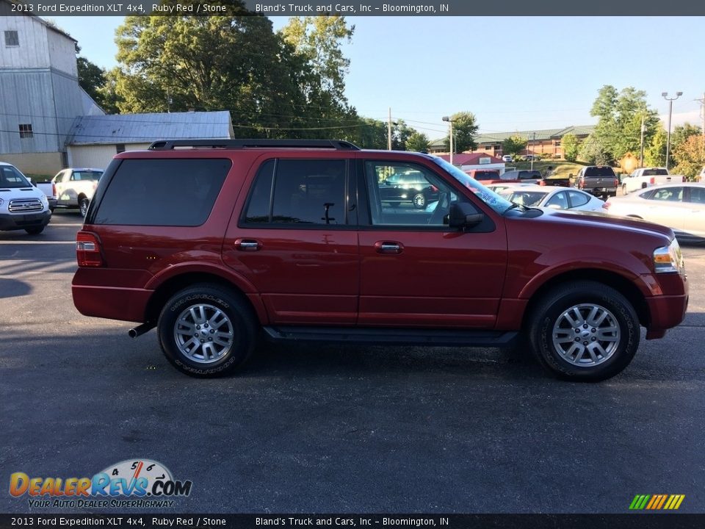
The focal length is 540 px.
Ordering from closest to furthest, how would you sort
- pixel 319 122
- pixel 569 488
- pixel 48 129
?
pixel 569 488
pixel 48 129
pixel 319 122

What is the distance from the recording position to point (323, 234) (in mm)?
4617

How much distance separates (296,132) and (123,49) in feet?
51.9

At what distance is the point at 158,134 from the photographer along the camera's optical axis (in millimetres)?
39406

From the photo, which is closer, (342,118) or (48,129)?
(48,129)

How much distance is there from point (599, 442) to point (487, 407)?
829mm

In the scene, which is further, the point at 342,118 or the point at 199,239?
the point at 342,118

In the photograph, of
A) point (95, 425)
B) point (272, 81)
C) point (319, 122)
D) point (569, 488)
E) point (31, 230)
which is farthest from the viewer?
point (319, 122)

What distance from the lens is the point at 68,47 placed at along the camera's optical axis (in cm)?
3941

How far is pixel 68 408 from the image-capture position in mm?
4227

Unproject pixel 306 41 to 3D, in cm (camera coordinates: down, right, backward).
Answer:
(-2306, -475, -5634)

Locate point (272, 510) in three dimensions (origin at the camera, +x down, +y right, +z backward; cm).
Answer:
(132, -43, -294)

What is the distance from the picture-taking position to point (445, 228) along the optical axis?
4555mm

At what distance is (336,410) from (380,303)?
3.25 ft

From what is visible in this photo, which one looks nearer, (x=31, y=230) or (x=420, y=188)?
(x=420, y=188)

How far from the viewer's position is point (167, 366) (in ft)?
16.9

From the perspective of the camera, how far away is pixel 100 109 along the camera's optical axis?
45219mm

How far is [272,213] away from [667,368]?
151 inches

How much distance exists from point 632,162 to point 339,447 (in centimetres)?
7323

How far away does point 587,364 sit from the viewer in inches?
179

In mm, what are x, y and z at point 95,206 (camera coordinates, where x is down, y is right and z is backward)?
(-526, -2314, -4910)

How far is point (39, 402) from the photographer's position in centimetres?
436

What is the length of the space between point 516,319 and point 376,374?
1321 millimetres
